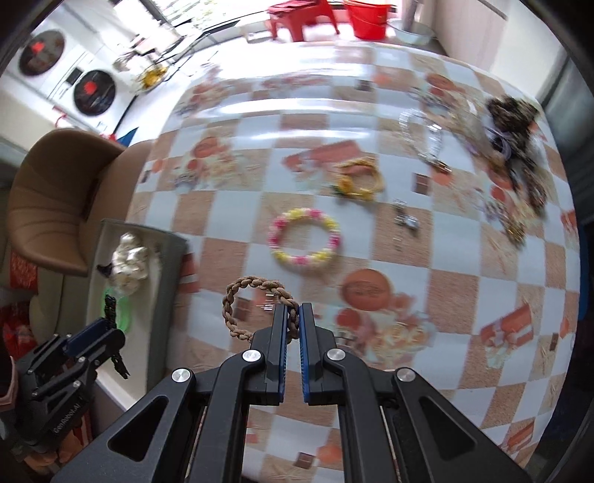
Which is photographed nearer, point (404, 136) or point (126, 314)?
point (404, 136)

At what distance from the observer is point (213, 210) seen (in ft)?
0.901

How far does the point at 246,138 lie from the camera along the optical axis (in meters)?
0.285

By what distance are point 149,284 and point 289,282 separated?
0.202 m

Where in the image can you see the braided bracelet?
(256,308)

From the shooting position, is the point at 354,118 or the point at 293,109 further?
the point at 293,109

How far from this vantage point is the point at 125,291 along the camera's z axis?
10.11 inches

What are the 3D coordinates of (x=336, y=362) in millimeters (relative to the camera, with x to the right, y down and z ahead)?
(15, 36, 69)

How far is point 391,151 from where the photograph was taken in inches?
9.09

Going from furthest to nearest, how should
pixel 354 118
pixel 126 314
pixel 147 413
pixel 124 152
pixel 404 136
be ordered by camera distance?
1. pixel 124 152
2. pixel 126 314
3. pixel 354 118
4. pixel 404 136
5. pixel 147 413

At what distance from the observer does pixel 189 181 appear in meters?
0.297

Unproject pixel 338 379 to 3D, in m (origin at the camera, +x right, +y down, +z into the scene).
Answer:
(0.015, 0.042, 0.066)

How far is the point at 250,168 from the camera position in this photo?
27.3cm

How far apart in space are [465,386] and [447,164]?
0.255 metres

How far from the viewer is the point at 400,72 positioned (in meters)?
0.240

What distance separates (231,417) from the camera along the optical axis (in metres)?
0.046

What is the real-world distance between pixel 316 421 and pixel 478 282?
22.9 cm

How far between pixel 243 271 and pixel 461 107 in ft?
1.255
